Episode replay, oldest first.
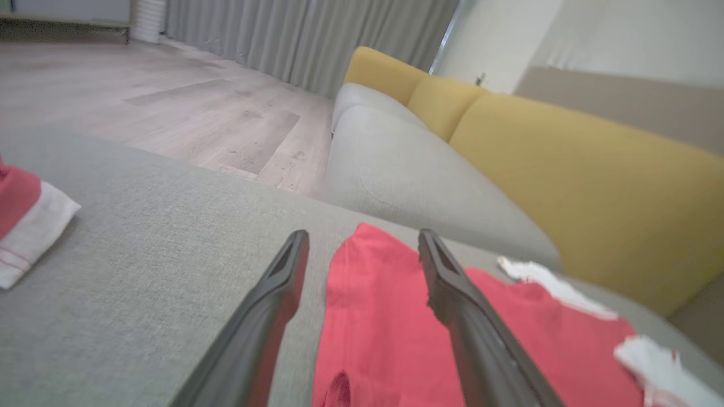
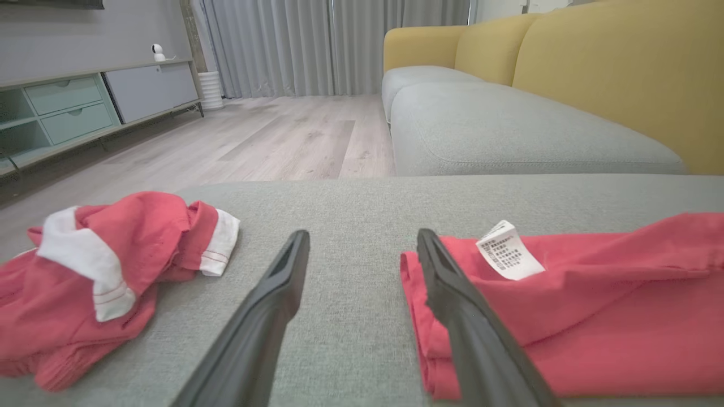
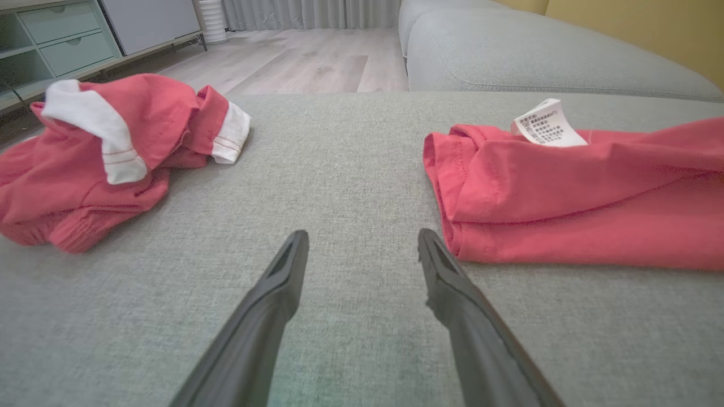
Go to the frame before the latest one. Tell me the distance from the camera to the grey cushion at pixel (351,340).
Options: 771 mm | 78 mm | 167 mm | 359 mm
167 mm
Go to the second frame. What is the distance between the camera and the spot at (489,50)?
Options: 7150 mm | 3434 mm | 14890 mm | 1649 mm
1649 mm
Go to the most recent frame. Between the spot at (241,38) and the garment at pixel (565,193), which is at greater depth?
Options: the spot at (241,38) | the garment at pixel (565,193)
the spot at (241,38)
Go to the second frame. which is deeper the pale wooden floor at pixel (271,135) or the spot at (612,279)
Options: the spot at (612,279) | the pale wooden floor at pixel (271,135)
the pale wooden floor at pixel (271,135)
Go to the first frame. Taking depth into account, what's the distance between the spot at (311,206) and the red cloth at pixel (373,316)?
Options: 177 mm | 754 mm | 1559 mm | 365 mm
177 mm
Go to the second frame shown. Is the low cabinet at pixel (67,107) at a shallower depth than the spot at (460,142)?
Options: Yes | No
No
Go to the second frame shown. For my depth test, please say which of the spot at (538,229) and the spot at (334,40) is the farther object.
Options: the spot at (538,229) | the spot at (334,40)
the spot at (334,40)
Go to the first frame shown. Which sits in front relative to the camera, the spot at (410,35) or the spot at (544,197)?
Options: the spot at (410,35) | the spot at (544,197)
the spot at (544,197)
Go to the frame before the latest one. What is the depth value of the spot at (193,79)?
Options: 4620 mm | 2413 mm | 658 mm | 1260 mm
2413 mm
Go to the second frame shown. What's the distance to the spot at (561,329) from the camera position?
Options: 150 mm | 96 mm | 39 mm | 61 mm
150 mm
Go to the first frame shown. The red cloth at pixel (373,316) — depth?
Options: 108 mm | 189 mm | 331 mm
189 mm
